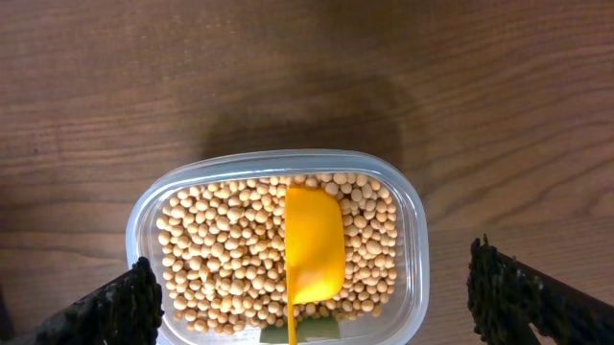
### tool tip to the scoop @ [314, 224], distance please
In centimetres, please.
7.2cm

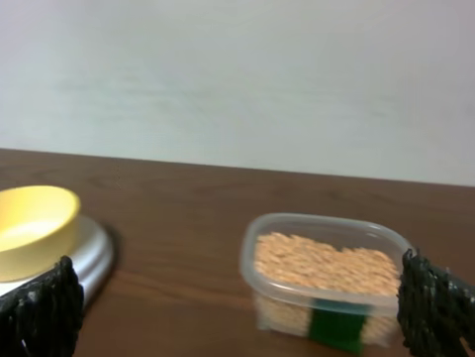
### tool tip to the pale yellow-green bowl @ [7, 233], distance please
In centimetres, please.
36.4cm

